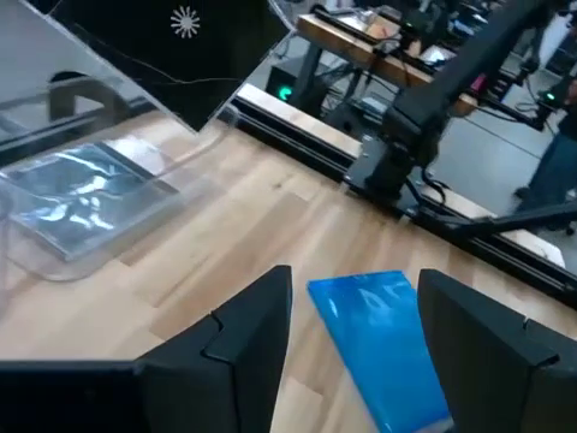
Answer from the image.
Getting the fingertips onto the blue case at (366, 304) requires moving 1.3in right, 7.3in down and 11.2in forward.
